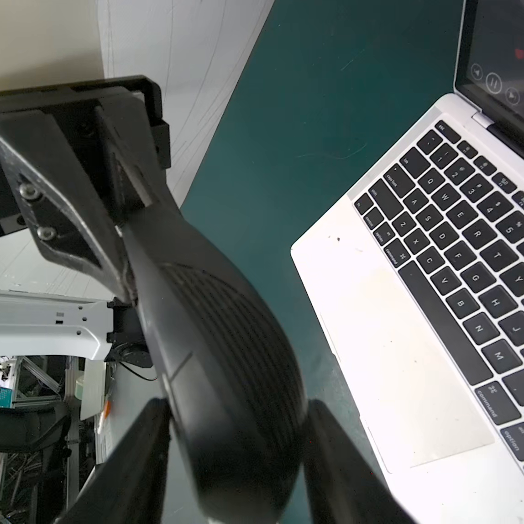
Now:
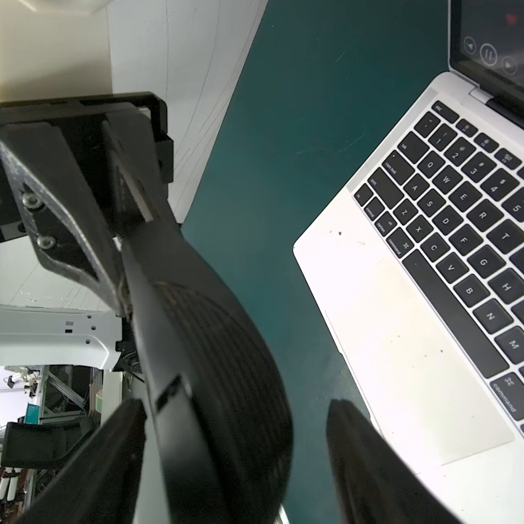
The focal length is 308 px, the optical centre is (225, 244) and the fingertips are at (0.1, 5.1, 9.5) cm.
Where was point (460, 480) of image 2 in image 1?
[442, 477]
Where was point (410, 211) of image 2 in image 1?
[408, 224]
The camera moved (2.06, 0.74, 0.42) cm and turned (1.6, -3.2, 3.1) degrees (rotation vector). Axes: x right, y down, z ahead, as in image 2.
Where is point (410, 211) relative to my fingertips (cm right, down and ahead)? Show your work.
In image 1: (408, 224)
Lens distortion: small
Corrected for the turn = (408, 224) rotated by (-1.6, 3.2, -3.1) degrees = (431, 221)
Parallax in x = 431 - 410 = 21 px
Pixels from centre = 431 - 225 = 206 px
Depth = (focal length × move right - pixels from centre × move ahead) / parallax = (308 × 2.06 - 206 × 0.42) / 21 = (634.48 - 86.52) / 21 = 547.96 / 21 = 26.1 cm
Right of the camera ≈ 15.6 cm
Down from the camera ≈ -2.6 cm
From the fingertips = (right, down, depth) - fingertips = (15.6, -2.6, 26.1) - (0.1, 5.1, 9.5) = (15.5, -7.7, 16.6) cm
Would the fingertips close on that exact spot? no
